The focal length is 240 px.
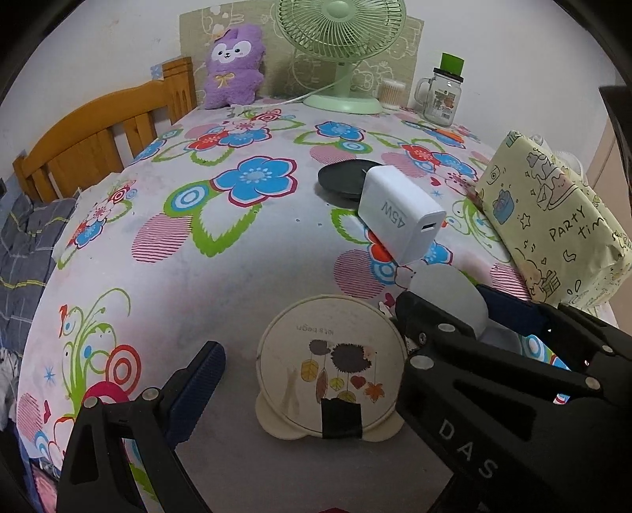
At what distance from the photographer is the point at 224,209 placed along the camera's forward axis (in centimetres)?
18.4

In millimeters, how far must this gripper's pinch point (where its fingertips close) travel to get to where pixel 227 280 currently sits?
66

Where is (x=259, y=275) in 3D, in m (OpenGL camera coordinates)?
(-0.036, 0.000, -0.147)

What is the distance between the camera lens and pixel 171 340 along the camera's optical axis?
0.12 meters

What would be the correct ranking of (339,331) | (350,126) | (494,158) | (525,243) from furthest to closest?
1. (350,126)
2. (494,158)
3. (525,243)
4. (339,331)

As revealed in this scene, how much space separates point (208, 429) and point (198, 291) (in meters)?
0.08

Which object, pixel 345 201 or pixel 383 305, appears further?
pixel 345 201

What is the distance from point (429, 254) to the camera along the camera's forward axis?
0.17 meters

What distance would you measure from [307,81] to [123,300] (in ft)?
2.00

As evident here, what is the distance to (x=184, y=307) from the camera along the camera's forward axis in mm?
129

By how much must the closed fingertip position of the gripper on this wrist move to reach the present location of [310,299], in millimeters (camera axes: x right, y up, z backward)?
(-4, 22, -3)

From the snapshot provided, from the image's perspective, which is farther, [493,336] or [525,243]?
[525,243]

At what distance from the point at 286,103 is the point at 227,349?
0.50 meters

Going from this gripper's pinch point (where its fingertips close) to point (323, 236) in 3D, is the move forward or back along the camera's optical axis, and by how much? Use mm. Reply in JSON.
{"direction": "forward", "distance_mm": 41}

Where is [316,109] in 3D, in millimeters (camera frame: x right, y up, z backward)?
(-4, 322, -390)

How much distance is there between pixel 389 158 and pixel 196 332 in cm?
27.5

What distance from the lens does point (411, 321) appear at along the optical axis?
101 mm

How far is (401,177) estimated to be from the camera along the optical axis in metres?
0.15

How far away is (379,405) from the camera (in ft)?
0.32

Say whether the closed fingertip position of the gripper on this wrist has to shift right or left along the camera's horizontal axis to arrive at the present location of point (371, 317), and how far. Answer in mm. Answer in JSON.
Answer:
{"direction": "right", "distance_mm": 28}

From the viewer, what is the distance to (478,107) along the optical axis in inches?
18.98

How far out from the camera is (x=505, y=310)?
0.364ft

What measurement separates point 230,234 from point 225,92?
0.43m

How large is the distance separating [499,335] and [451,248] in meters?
0.08

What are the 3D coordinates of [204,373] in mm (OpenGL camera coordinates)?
(-47, -40, -88)

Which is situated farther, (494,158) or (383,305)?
(494,158)

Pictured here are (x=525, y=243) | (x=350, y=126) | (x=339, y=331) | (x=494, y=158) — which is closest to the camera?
(x=339, y=331)
